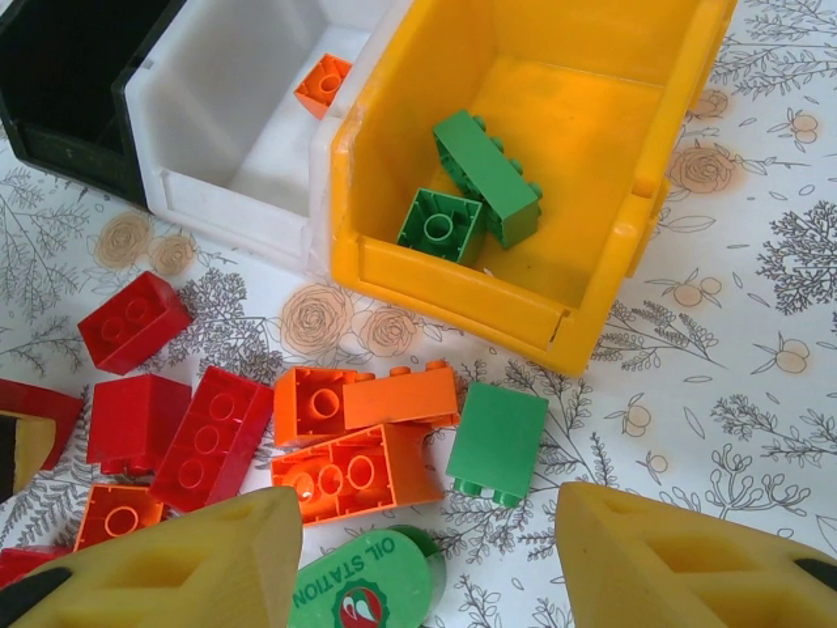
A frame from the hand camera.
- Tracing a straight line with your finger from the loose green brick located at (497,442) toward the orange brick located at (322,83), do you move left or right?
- left
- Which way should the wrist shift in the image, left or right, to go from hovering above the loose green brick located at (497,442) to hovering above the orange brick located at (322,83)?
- left
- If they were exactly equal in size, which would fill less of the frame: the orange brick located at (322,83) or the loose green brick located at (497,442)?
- the orange brick
